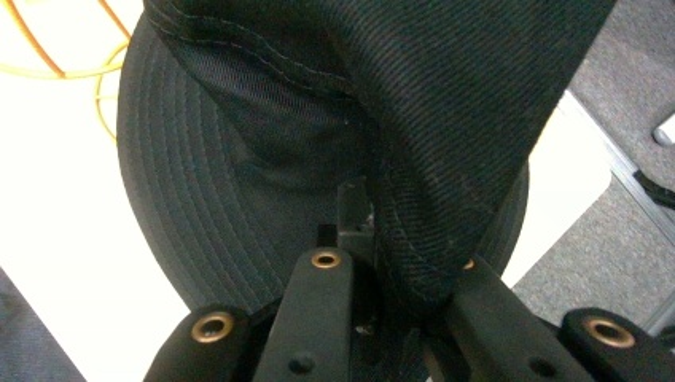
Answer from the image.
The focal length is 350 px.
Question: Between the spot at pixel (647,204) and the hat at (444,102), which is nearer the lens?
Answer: the hat at (444,102)

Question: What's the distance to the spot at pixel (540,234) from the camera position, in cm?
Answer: 40.9 centimeters

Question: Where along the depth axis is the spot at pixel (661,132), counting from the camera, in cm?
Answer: 116.4 centimeters

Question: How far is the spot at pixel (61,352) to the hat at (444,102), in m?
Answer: 0.481 meters

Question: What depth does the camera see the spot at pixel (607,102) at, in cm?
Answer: 119.8 centimeters

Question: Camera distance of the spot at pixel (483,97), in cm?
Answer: 5.6 centimeters

